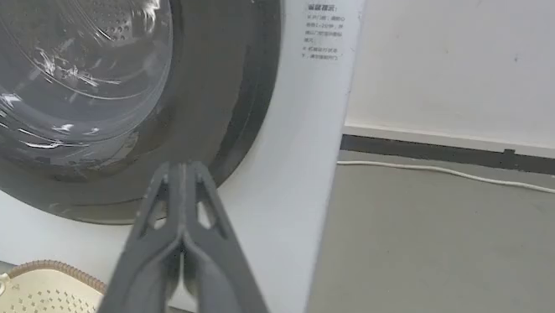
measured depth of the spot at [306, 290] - 54.6 centimetres.
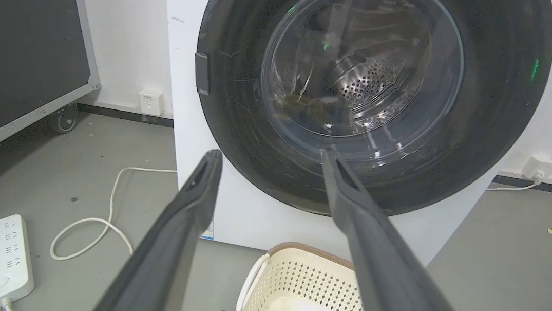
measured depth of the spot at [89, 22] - 92.2 centimetres.
